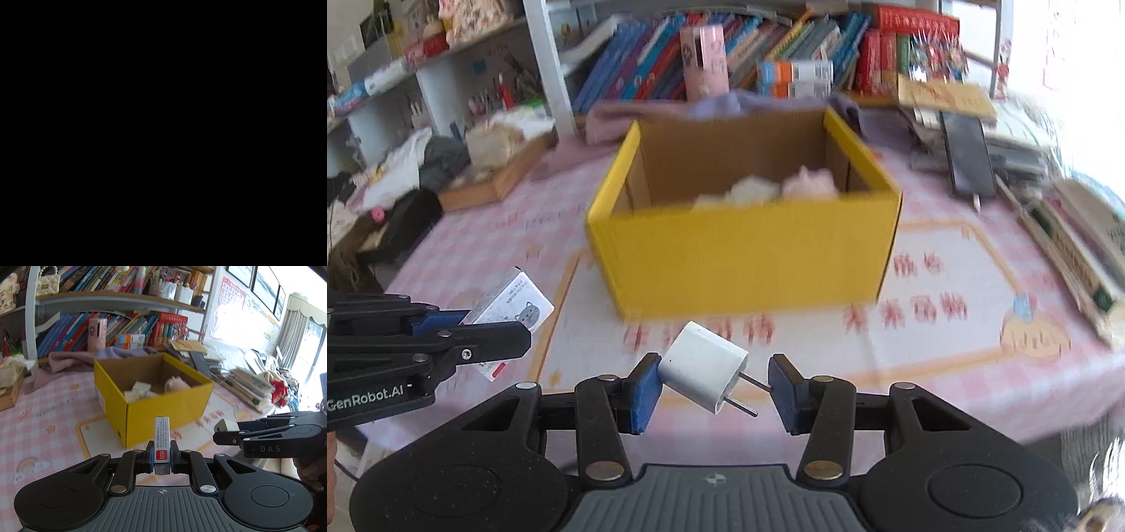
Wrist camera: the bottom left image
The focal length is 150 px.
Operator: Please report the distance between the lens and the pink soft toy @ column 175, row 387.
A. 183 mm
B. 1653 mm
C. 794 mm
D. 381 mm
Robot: D
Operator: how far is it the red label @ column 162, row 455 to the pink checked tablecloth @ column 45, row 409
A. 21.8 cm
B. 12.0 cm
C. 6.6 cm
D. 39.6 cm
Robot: D
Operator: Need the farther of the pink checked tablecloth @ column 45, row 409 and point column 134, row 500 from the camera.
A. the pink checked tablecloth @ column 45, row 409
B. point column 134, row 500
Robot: A
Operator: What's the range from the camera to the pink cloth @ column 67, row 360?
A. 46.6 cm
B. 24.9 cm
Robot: A
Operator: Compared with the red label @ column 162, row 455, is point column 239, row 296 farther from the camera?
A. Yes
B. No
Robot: A
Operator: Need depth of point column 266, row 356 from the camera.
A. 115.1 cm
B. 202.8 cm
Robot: B
